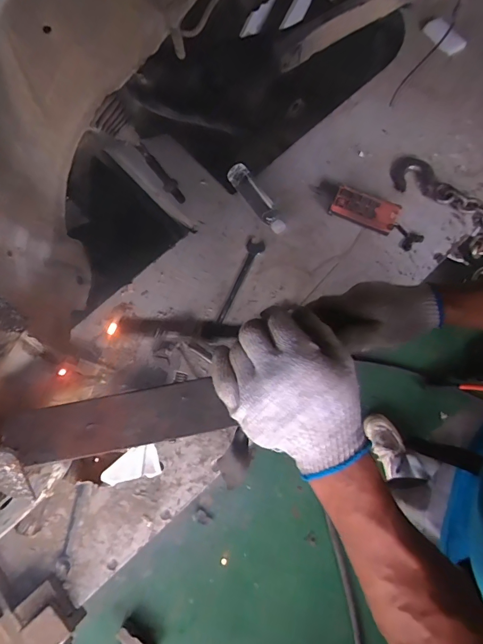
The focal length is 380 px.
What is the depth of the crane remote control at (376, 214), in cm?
94.6
